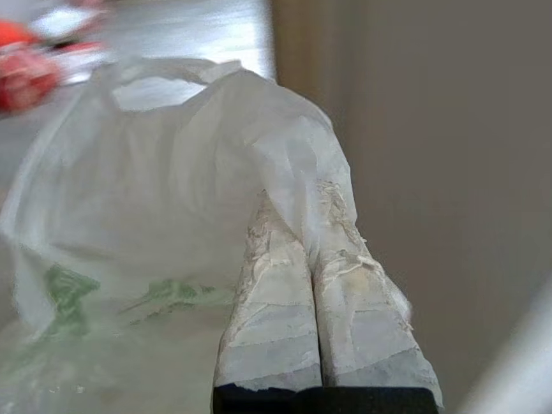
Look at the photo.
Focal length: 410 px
- pixel column 382, row 56 vs pixel column 244, row 34 nearer camera: pixel column 382, row 56
- pixel column 394, row 97 to pixel column 244, row 34 dist: 1594 mm
- pixel column 394, row 97 observed depth: 599 mm
- further back: pixel column 390, row 32 or pixel column 367, row 154: pixel column 367, row 154
